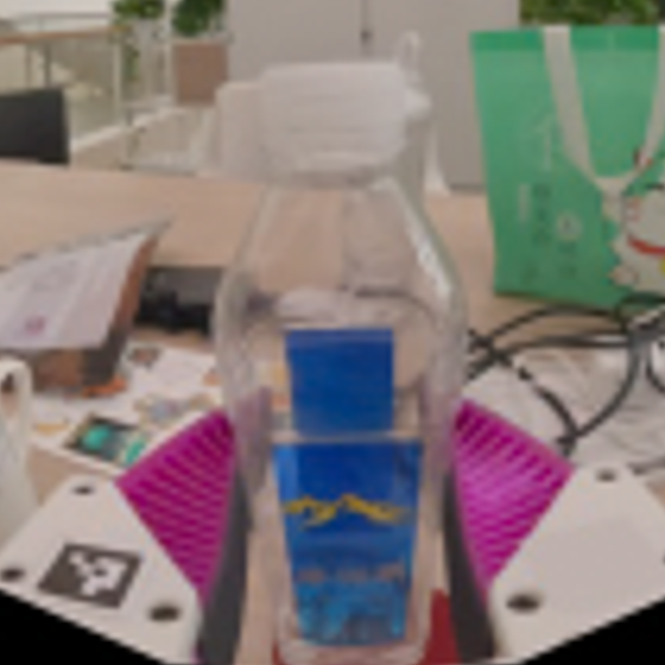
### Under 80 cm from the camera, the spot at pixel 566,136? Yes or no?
Yes.

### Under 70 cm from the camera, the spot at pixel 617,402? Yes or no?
Yes.

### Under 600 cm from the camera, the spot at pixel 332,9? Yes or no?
Yes.

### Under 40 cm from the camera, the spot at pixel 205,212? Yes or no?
No.

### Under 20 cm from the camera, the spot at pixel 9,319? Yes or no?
No.

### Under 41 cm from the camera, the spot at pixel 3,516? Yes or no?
Yes.

